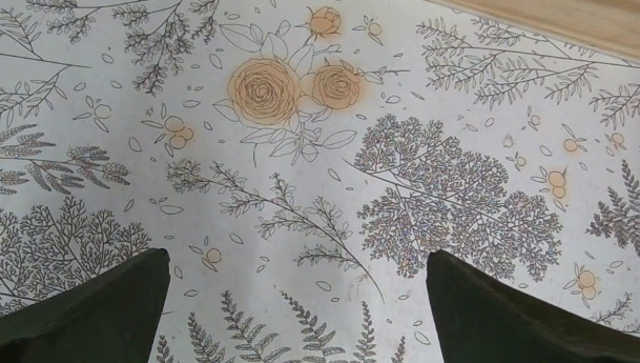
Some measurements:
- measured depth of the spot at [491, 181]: 26.3 cm.
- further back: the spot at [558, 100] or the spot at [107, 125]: The spot at [558, 100].
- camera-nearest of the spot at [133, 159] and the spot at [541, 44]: The spot at [133, 159].
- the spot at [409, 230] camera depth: 24.8 cm.
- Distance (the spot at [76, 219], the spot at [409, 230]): 17.2 cm.
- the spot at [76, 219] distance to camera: 21.8 cm.
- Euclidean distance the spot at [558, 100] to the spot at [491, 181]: 7.1 cm.
